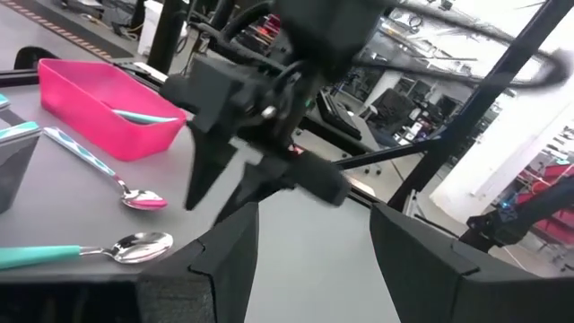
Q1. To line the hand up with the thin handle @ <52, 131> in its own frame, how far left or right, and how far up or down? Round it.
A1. 33 cm left, then 3 cm down

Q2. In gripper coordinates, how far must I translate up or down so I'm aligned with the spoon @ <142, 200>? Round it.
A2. 11 cm down

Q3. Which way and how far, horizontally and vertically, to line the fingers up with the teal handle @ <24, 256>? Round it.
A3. 23 cm left, then 10 cm down

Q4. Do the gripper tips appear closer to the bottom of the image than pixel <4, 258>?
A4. no

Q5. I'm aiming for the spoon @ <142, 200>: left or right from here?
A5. left

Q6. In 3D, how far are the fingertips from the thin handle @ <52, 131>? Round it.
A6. 43 cm

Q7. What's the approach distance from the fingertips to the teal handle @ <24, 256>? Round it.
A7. 10 cm

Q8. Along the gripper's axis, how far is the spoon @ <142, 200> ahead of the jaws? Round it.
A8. 22 cm

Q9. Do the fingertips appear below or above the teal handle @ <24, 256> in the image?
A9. above

